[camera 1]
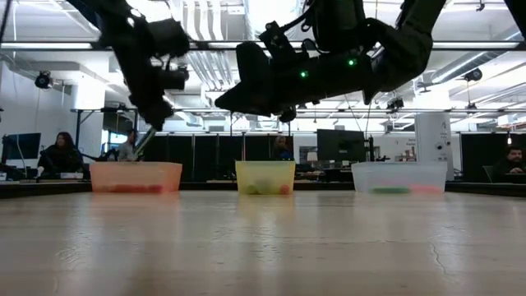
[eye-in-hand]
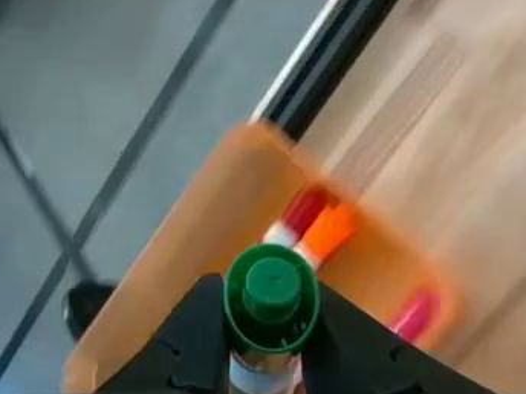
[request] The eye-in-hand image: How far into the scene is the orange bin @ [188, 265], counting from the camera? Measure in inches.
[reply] The orange bin @ [188, 265] sits about 10.5 inches away.
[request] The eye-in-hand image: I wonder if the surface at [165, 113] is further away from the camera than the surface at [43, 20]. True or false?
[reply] false
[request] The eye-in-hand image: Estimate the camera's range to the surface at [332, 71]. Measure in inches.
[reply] Looks like 11.0 inches.
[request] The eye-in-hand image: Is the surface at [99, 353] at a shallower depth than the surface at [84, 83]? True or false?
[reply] true
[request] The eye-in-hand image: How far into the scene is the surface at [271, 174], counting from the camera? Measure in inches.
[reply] Looks like 9.5 inches.
